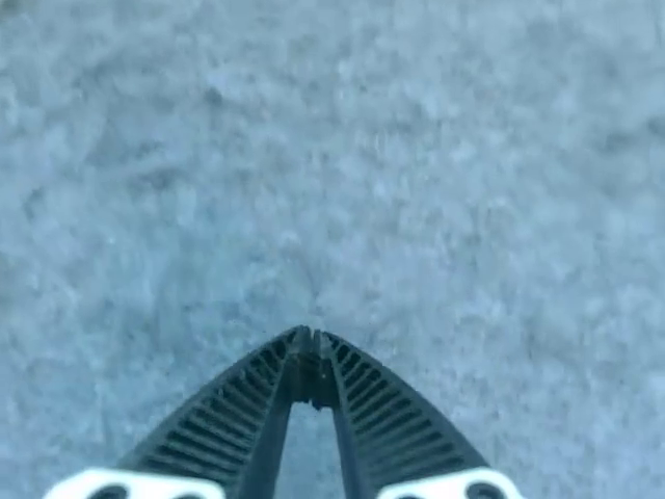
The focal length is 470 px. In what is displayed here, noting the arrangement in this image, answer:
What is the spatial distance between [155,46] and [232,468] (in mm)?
160

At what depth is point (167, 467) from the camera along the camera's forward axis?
0.080 metres

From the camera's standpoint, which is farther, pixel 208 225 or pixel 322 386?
pixel 208 225

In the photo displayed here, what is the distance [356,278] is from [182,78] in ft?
0.327

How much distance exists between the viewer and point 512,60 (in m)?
0.162

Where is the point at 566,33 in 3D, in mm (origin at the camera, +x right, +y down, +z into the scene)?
(77, -75, 162)

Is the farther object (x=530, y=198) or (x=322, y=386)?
(x=530, y=198)

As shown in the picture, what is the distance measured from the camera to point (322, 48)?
170mm

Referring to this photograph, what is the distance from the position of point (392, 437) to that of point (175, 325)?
9.2cm

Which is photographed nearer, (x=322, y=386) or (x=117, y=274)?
(x=322, y=386)

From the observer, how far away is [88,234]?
0.164m

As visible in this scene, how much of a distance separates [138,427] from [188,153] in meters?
0.093

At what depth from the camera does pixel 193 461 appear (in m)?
0.083

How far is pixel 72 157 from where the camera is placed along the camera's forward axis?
0.172 meters

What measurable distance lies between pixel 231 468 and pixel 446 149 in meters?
0.117

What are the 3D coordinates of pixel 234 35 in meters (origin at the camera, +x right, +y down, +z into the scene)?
(-0.042, -0.080, 0.176)

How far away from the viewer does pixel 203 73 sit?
17.4 cm

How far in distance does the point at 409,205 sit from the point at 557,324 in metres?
0.059

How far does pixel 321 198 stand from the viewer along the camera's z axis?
15.8cm

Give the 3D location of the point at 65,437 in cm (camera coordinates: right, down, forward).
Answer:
(-8.9, 5.9, 14.9)

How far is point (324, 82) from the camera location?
0.546 feet
